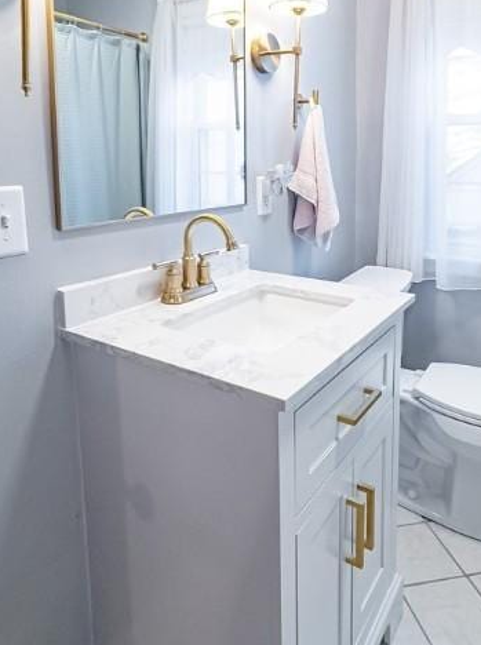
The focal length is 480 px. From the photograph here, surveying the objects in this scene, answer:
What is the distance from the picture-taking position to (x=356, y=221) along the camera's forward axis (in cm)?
214

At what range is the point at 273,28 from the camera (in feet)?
4.54

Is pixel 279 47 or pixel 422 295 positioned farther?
pixel 422 295

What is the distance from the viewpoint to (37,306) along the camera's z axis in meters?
0.97

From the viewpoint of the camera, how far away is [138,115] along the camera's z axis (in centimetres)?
104

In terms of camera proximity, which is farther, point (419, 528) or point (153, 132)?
point (419, 528)

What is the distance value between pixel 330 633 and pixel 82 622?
1.80ft

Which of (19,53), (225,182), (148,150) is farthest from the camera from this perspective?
(225,182)

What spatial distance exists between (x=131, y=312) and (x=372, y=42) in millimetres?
1617

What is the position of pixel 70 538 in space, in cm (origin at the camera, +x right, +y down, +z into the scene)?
(-35, 44, 115)

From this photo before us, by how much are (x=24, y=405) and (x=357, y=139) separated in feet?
5.55

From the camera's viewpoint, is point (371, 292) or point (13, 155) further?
point (371, 292)

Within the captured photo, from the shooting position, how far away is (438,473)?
5.67 ft

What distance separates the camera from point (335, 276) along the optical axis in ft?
6.59

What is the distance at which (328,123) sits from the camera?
5.90 feet

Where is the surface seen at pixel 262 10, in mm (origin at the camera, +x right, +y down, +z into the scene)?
(62, -939, 1323)

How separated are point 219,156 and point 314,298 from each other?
47 centimetres

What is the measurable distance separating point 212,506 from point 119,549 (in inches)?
13.3

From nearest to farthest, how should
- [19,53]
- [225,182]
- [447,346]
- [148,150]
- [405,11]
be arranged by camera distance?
[19,53] < [148,150] < [225,182] < [405,11] < [447,346]

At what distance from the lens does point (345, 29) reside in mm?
1810

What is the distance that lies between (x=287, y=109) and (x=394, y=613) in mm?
1498

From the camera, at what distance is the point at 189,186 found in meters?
1.20

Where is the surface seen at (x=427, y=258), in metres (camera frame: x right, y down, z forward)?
(0.79, -0.27, 1.94)
